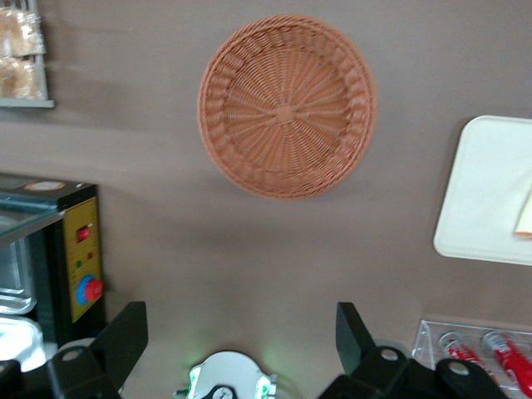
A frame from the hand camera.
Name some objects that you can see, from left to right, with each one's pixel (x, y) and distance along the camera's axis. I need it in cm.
clear plastic container: [17, 297], 59.9 cm
clear plastic container: [21, 338], 60.6 cm
plastic wrapped bread: [27, 83], 55.9 cm
black yellow toy oven: [51, 271], 55.8 cm
round wicker basket: [287, 108], 57.0 cm
clear plastic box: [427, 351], 69.0 cm
red soda bottle: [452, 343], 65.9 cm
white plastic tray: [490, 184], 58.5 cm
red soda bottle: [505, 352], 60.8 cm

